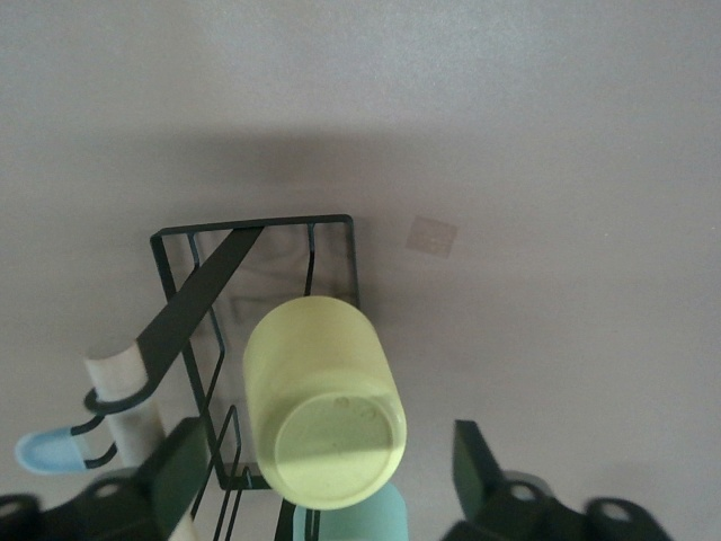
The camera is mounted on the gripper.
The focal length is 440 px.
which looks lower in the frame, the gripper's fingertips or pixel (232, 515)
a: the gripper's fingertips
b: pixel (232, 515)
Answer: b
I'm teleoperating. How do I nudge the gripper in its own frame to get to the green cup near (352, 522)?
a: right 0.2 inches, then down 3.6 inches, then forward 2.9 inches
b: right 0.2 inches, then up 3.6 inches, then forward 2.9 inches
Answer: a
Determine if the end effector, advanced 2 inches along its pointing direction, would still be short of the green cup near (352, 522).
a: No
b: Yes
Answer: b
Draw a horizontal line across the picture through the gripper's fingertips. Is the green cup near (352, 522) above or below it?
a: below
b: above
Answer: a
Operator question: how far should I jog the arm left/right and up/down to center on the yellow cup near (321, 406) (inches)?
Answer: left 0.2 inches, then up 0.4 inches
